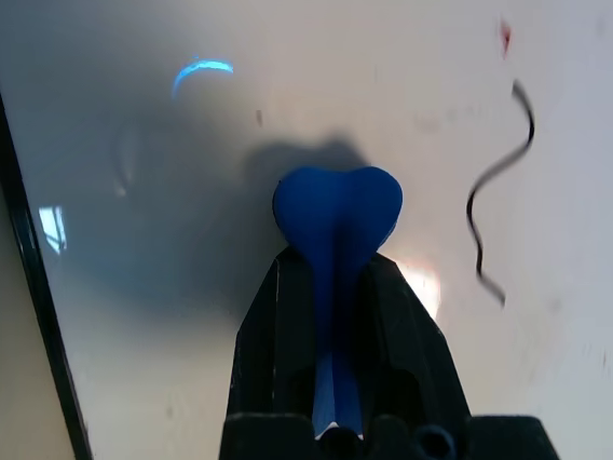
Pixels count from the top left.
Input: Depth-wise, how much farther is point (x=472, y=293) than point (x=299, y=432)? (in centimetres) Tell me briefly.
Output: 9.4cm, approximately.
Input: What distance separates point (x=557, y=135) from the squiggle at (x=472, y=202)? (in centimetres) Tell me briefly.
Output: 3.5cm
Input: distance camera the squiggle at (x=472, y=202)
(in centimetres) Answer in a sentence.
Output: The camera is 14.3cm from the squiggle at (x=472, y=202).
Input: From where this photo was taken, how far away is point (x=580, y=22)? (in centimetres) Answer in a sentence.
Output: I'd say 12.9cm.
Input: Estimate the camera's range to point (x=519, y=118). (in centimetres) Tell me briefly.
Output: Looks like 13.5cm.
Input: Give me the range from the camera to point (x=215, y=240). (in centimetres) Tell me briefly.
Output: Looks like 13.4cm.
